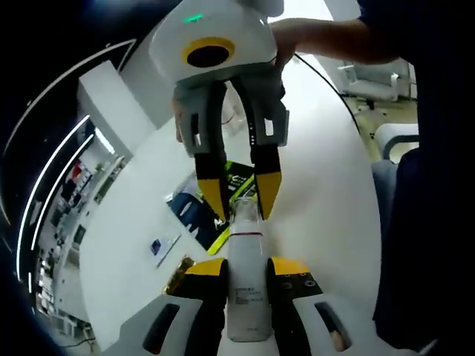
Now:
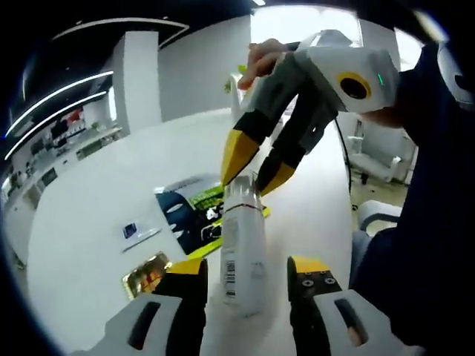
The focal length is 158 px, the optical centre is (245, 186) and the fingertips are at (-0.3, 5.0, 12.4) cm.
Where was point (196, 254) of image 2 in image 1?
[214, 246]
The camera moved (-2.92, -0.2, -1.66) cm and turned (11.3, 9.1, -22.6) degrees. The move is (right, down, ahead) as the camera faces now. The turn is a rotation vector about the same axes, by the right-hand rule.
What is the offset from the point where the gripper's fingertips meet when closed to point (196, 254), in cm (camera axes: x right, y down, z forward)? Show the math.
In image 1: (214, 246)
Lens distortion: small
With the camera's turn undone = (214, 246) rotated by (-11.3, -9.1, 22.6) degrees = (152, 264)
Parallax in x = 152 - 196 = -44 px
Pixels from centre = 152 - 245 = -93 px
Depth = (focal length * move right - pixels from centre * move ahead) / parallax = (158 * (-2.92) - (-93) * (-1.66)) / (-44) = (-461.36 - 154.38) / (-44) = -615.74 / (-44) = 14.0 cm
Right of the camera ~ -4.8 cm
Down from the camera ~ 6.6 cm
From the fingertips = (right, down, depth) - fingertips = (-4.8, 6.6, 14.0) - (-0.3, 5.0, 12.4) = (-4.5, 1.6, 1.6) cm
Between the fingers? no
